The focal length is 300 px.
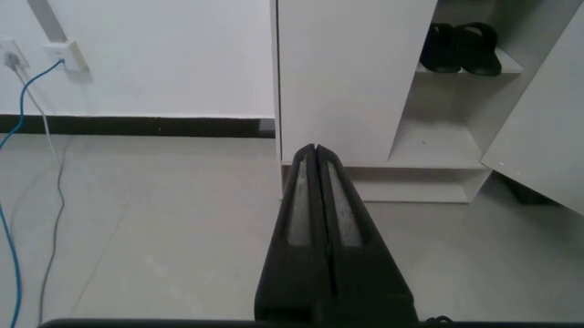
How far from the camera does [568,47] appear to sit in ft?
1.76

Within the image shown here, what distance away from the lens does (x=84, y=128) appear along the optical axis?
3.454ft

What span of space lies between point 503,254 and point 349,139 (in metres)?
0.52

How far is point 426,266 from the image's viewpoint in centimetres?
76.2

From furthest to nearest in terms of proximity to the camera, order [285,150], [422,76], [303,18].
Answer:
[422,76], [285,150], [303,18]

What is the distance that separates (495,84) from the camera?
2.443 ft

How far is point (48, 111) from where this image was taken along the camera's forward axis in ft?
3.34

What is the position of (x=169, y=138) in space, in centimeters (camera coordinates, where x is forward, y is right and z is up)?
(106.1, -43.1, 10.2)

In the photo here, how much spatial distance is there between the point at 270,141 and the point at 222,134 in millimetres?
172

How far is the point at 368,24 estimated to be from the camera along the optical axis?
0.52 meters

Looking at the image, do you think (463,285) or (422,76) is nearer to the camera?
(463,285)

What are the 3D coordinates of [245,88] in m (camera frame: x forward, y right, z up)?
(0.945, -0.145, 0.248)

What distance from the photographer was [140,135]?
1.07m

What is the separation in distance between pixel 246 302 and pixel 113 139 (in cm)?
75.9

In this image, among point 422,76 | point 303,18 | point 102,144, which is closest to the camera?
point 303,18

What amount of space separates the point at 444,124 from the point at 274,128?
0.53 metres

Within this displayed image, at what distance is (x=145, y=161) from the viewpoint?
0.99 metres

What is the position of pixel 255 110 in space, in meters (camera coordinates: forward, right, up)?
(1.002, -0.118, 0.190)

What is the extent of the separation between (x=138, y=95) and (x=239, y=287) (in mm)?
687

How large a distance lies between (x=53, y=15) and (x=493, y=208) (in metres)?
1.34

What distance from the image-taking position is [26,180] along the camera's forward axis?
3.079 ft

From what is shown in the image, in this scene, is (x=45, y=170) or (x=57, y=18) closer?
(x=57, y=18)

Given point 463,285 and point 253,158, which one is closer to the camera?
point 463,285
